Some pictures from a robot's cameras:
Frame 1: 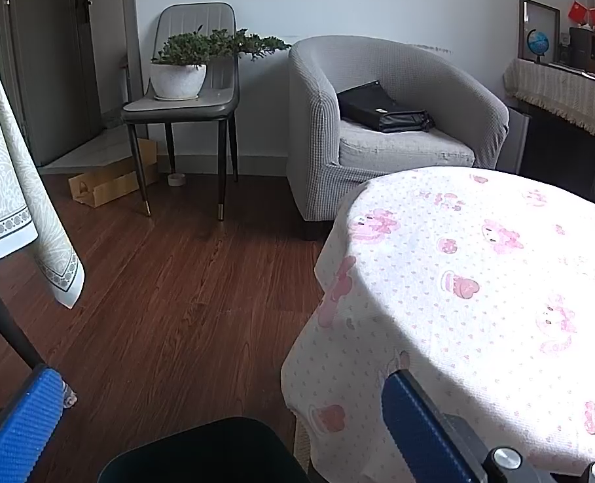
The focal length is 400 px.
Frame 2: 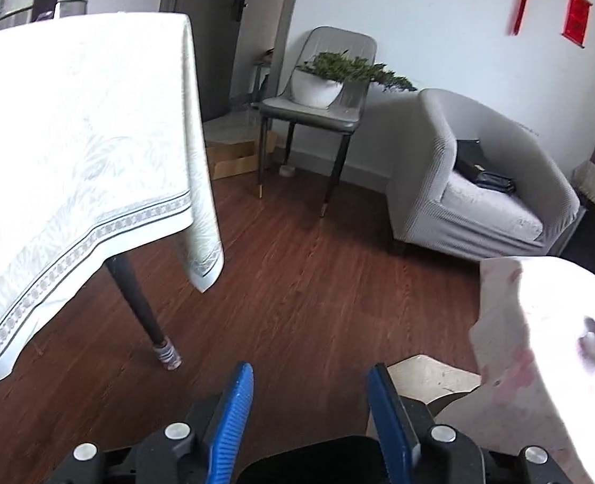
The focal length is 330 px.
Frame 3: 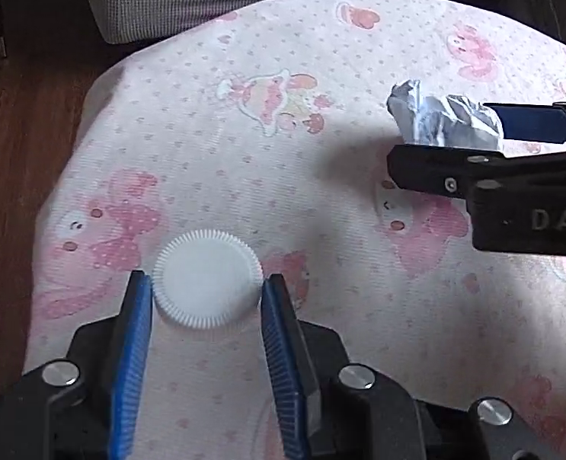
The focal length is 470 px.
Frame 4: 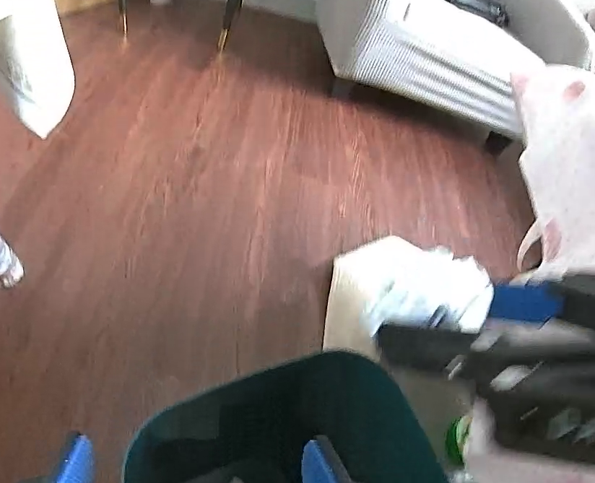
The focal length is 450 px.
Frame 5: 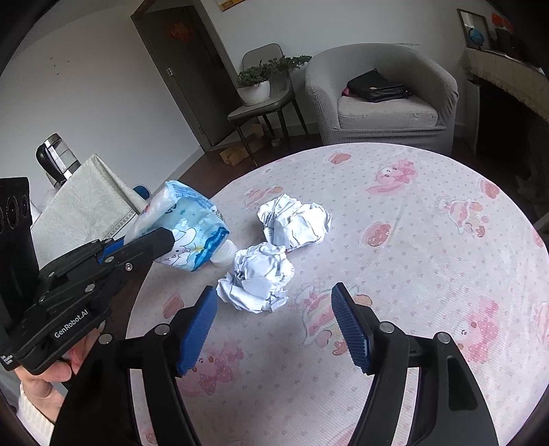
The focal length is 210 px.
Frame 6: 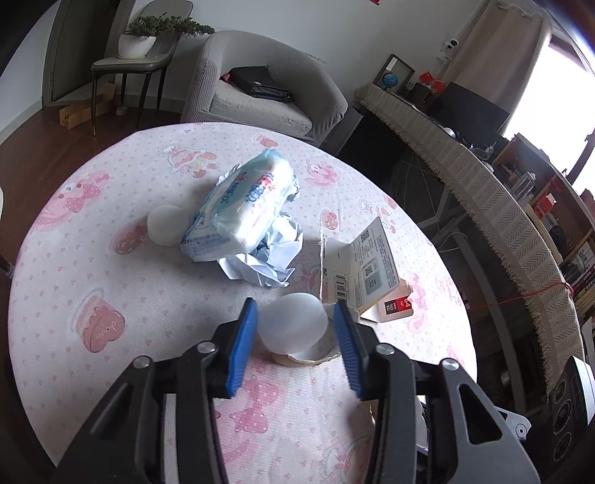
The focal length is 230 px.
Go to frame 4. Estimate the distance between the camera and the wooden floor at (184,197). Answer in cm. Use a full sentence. Looking through the camera, the wooden floor at (184,197) is about 78cm away.
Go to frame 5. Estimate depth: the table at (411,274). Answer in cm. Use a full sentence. The range from the camera to the table at (411,274) is 14cm.
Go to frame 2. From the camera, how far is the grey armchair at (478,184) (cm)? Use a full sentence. The distance between the camera and the grey armchair at (478,184) comes out to 114cm.
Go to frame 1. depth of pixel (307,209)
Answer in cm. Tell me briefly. In camera coordinates, pixel (307,209) has a depth of 128cm.
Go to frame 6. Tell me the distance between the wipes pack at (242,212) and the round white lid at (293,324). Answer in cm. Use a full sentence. The straight-line distance between the wipes pack at (242,212) and the round white lid at (293,324) is 7cm.
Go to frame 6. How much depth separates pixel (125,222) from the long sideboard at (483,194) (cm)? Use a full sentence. Along the depth axis, the long sideboard at (483,194) lies beyond pixel (125,222) by 47cm.
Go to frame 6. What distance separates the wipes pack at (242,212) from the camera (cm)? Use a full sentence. Along the camera's viewing axis, the wipes pack at (242,212) is 9cm out.
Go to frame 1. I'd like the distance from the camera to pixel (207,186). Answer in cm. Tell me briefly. In camera coordinates, pixel (207,186) has a depth of 179cm.
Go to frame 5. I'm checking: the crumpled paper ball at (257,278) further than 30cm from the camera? Nope.
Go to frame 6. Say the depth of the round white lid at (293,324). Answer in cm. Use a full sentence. The distance from the camera to the round white lid at (293,324) is 12cm.
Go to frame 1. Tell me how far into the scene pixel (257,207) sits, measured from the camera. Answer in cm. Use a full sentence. As far as I can tell, pixel (257,207) is 161cm from the camera.
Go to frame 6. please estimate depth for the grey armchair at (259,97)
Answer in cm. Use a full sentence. From the lens, the grey armchair at (259,97) is about 92cm away.
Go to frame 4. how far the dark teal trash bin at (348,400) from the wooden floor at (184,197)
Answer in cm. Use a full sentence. Taking depth into account, the dark teal trash bin at (348,400) and the wooden floor at (184,197) are 53cm apart.
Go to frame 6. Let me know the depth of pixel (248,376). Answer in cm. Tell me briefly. Pixel (248,376) sits 11cm from the camera.
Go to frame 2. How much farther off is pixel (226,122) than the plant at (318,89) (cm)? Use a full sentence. Pixel (226,122) sits deeper in the scene than the plant at (318,89), by 122cm.
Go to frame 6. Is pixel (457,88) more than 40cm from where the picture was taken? Yep.
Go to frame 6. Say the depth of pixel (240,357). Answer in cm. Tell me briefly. Pixel (240,357) appears at a camera distance of 8cm.
